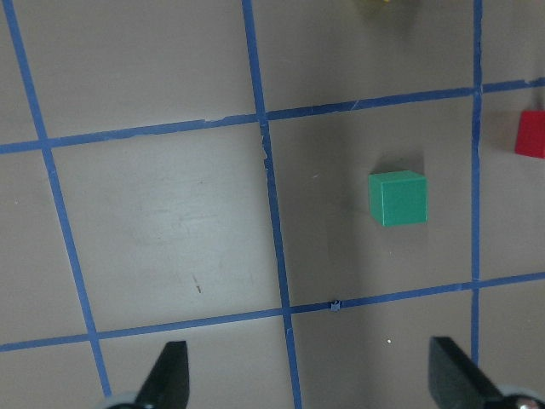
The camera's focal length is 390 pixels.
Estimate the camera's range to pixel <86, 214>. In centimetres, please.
around 44.9 centimetres
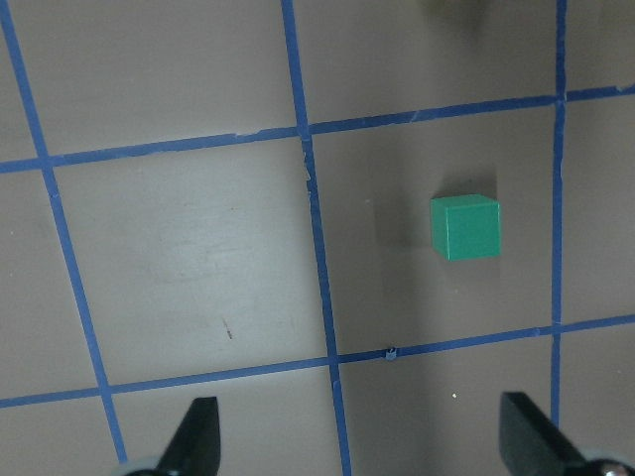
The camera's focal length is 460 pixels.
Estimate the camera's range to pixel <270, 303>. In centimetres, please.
around 46.5 centimetres
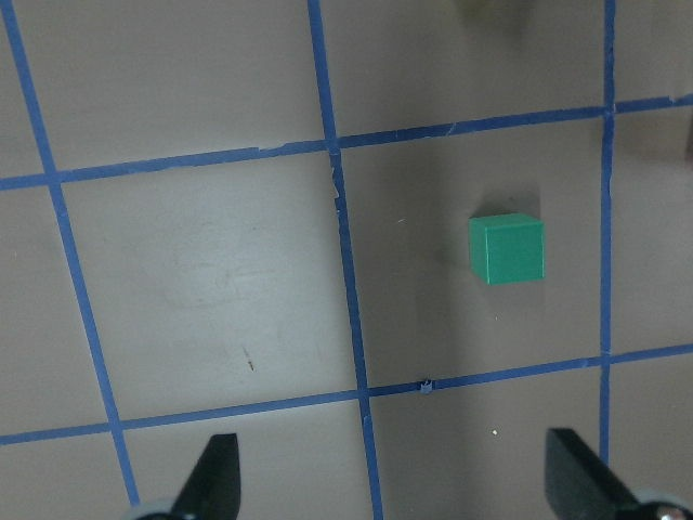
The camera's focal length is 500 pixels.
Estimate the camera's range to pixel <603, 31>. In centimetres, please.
around 41.7 centimetres
